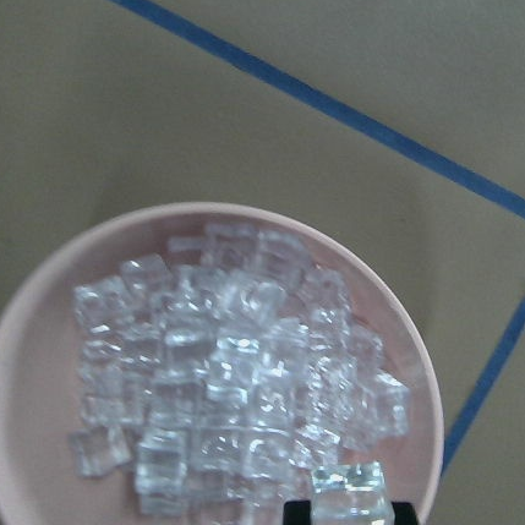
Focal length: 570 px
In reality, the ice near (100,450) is 1.0in wide.
